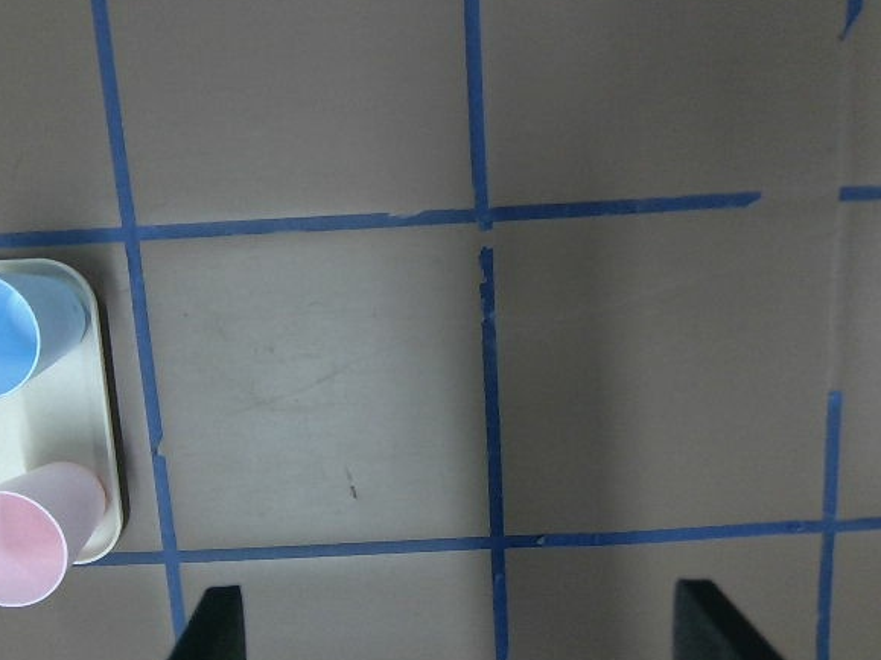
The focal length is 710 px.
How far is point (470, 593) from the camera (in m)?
0.525
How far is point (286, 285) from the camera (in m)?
0.485
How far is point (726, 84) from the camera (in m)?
0.457
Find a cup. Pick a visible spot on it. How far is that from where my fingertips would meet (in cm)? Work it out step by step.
Where the fingertips would meet: at (454, 597), depth ≈ 16.0 cm
Cup: at (15, 536), depth ≈ 48.1 cm
Forward = object depth - fingertip depth = 48.1 - 16.0 = 32.1 cm
Right of the fingertips ≈ -27.4 cm
Down from the fingertips ≈ 7.3 cm
Distance = sqrt(forward^2 + right^2 + down^2) = sqrt(32.1^2 + (-27.4)^2 + 7.3^2) = 42.8 cm
